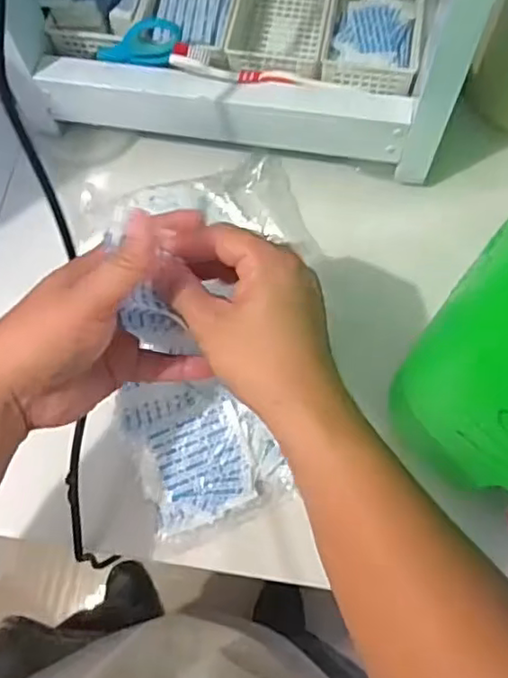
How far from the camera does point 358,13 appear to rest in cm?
50.3

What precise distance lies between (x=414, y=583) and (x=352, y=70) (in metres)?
0.37

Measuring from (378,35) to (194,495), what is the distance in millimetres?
387

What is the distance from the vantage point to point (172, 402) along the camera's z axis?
471mm

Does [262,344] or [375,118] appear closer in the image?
[262,344]

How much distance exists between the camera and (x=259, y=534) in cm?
46.4

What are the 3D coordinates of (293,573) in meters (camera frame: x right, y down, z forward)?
(0.029, 0.170, 0.459)

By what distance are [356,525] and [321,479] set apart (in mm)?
29

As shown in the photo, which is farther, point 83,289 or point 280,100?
point 280,100

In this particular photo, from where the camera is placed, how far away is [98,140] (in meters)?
0.57

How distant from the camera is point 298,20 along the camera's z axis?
0.53 m

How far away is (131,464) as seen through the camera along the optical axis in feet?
1.53

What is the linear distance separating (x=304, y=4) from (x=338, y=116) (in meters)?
0.12

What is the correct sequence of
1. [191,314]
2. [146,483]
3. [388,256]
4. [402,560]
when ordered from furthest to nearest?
[388,256] > [146,483] > [191,314] > [402,560]

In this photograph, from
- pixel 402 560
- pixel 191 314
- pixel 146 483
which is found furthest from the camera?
pixel 146 483

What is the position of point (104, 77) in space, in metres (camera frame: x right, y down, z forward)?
(-0.119, -0.207, 0.486)

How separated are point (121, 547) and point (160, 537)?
0.17 meters

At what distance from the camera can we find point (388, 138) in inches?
19.25

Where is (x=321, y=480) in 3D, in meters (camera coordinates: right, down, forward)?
(0.036, 0.074, 0.332)

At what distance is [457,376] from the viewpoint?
1.078 feet

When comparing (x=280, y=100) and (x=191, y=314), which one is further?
(x=280, y=100)

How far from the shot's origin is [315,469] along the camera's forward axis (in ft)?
1.09

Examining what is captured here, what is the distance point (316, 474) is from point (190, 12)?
15.57 inches
